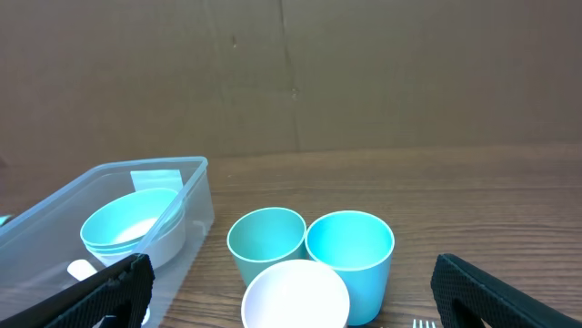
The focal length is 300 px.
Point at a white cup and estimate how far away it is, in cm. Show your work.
Location: (296, 295)
Endpoints: (245, 293), (347, 293)
Apparent span = 347 - 245 = 102 px
True span ≈ 7.3 cm
Depth = focal length × true span / apparent span = 300 × 7.3 / 102 = 21.5 cm
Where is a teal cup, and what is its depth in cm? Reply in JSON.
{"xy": [350, 241], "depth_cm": 29.4}
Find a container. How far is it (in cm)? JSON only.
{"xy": [41, 242], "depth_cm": 35.0}
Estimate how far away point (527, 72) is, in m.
0.499
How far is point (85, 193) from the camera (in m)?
0.413
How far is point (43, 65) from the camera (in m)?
0.640
